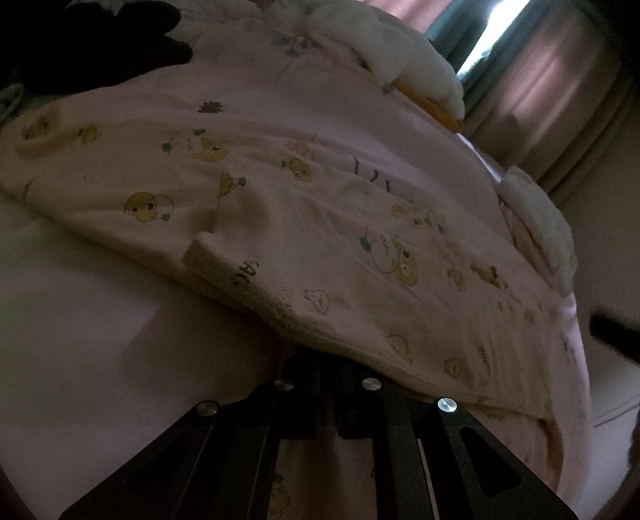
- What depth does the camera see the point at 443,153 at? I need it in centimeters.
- Close to 36.1 centimeters.
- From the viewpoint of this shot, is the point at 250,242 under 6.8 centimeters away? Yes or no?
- No
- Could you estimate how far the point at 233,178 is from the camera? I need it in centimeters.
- Roughly 12.4 centimeters from the viewpoint.
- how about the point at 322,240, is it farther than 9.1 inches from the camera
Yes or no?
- No
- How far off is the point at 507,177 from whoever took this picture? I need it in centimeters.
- 37.9 centimeters or so.
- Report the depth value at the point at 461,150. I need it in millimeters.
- 378 millimeters from the camera.
